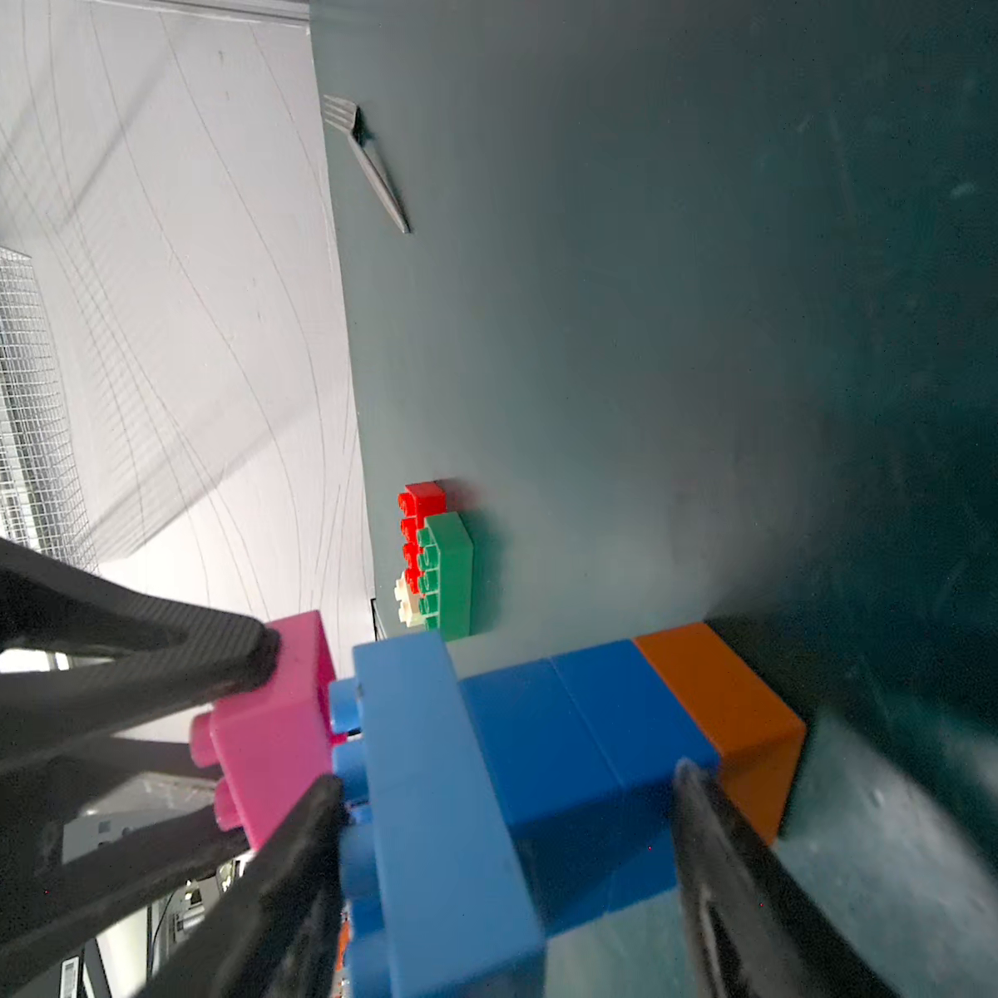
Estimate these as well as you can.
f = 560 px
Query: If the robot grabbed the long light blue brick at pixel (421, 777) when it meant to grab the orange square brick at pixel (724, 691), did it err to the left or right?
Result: left
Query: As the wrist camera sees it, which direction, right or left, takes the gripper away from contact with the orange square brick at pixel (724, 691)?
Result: left
